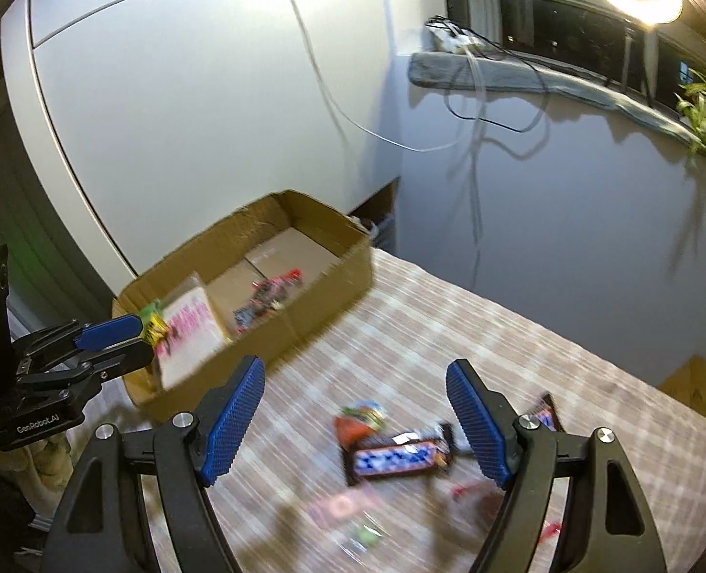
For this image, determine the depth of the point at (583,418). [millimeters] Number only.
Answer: 173
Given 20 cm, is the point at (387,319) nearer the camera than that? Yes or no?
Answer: no
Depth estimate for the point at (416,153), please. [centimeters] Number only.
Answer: 64.8
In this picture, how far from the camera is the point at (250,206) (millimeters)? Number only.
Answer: 341
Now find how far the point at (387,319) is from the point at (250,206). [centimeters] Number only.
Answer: 21.7
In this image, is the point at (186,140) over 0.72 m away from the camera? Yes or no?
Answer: no
